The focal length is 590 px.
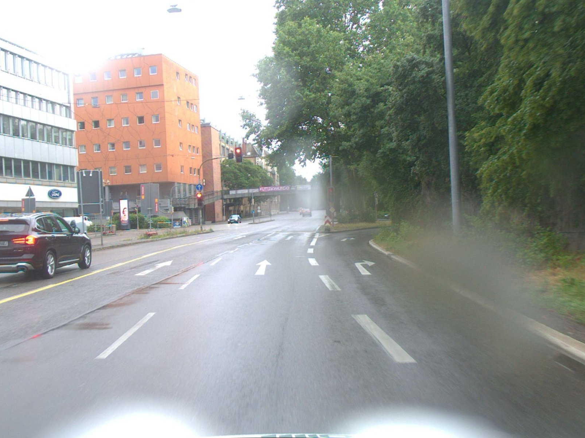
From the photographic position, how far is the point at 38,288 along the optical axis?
12981 millimetres

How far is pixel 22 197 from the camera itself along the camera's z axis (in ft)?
170

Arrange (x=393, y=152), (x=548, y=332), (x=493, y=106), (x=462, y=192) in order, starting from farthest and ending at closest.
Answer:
(x=393, y=152) → (x=462, y=192) → (x=493, y=106) → (x=548, y=332)

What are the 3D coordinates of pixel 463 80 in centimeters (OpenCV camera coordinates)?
(645, -500, 2251)

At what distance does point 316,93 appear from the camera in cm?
5458

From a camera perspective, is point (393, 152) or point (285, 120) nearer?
point (393, 152)

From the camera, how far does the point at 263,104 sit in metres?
60.8

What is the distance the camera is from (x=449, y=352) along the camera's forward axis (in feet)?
22.1

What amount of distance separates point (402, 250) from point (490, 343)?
48.2ft

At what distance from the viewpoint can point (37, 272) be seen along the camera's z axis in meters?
14.2

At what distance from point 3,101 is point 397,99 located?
45822 millimetres

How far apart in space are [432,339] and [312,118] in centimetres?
5245

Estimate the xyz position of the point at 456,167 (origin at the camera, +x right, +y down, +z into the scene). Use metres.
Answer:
(5.88, -1.76, 21.39)

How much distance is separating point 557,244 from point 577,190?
11.6 ft

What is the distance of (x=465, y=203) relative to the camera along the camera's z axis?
2661cm

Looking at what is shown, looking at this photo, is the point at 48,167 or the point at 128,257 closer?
the point at 128,257

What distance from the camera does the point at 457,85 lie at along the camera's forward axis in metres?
23.6

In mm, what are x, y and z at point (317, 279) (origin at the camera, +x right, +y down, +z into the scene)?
(616, 1394, 14407)

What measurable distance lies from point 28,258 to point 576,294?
11.5 meters

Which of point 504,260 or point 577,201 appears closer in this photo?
point 504,260

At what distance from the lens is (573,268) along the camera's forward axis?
480 inches

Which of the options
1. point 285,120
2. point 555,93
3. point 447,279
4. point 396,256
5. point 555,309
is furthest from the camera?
point 285,120

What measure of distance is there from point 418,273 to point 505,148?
3966mm
